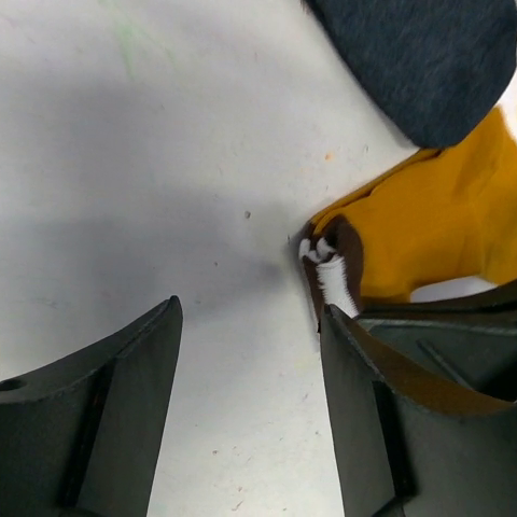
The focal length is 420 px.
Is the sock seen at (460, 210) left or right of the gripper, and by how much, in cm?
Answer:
Right by 11.2 cm
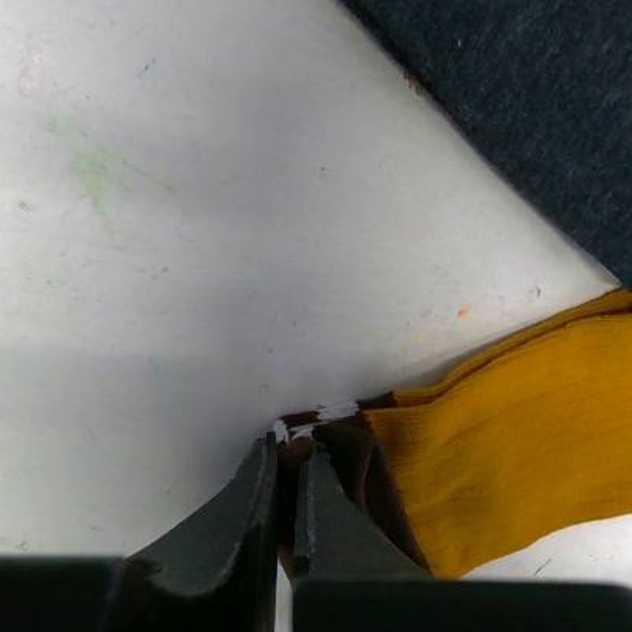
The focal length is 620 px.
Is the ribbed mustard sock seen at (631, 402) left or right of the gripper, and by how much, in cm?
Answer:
Right by 10.1 cm
